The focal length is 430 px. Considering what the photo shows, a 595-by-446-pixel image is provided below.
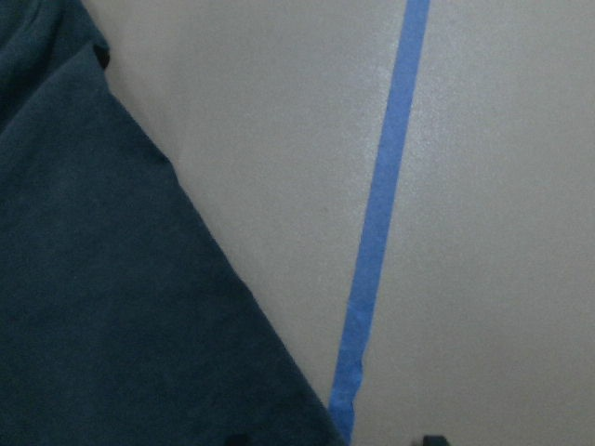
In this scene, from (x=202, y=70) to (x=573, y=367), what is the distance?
186mm

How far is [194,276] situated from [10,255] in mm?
72

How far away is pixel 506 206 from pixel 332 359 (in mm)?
90

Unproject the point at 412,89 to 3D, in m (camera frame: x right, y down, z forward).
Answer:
(0.048, -0.056, 0.181)

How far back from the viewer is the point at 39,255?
6.50 inches

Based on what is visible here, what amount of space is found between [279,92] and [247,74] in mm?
16

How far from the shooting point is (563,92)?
181 millimetres

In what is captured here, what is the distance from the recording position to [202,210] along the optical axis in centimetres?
17.0

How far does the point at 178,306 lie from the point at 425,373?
94 mm

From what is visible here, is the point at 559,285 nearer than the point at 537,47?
Yes

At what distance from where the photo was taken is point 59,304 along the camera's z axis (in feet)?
0.528

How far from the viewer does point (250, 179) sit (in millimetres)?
173

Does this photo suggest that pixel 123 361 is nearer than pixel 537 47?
Yes

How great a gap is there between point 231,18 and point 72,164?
0.092 meters

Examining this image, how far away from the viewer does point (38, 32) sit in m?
0.179

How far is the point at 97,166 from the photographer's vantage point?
173 millimetres

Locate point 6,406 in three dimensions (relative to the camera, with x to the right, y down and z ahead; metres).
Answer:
(-0.104, 0.066, 0.153)

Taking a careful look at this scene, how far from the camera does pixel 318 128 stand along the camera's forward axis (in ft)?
0.582

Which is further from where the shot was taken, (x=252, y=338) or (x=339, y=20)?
(x=339, y=20)

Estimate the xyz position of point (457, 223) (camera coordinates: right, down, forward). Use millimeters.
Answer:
(62, 1, 168)

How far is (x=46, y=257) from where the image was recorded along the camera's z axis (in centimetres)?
16.5
